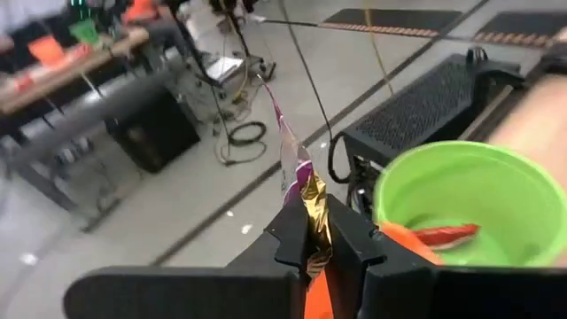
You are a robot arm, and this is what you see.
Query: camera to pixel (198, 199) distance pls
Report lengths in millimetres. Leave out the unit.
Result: 1848
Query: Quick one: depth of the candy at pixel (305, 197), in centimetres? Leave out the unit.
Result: 9.8
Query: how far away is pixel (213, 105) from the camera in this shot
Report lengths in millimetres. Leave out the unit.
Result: 2772
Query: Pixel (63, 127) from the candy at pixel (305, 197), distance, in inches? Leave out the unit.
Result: 97.7
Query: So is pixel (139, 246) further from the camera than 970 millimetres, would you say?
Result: yes
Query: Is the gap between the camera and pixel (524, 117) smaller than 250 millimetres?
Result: no
